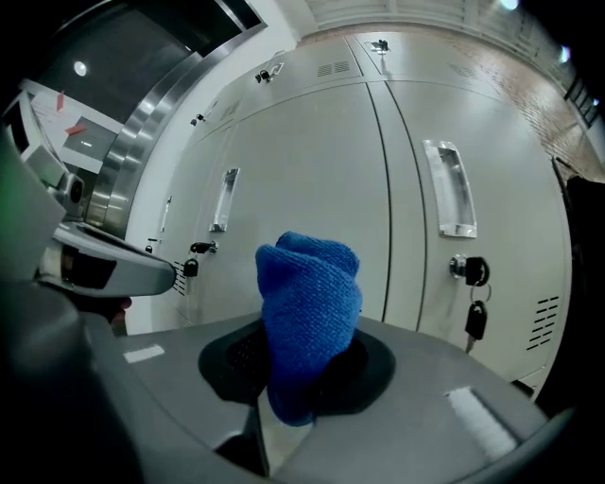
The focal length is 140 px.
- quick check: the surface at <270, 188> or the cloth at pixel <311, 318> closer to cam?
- The cloth at pixel <311, 318>, I think.
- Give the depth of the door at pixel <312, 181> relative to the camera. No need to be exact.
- 15 cm, roughly.
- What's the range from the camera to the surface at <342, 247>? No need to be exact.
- I'd estimate 7 cm.
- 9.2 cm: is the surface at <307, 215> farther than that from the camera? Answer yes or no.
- yes
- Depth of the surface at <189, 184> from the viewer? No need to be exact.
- It's roughly 28 cm from the lens.
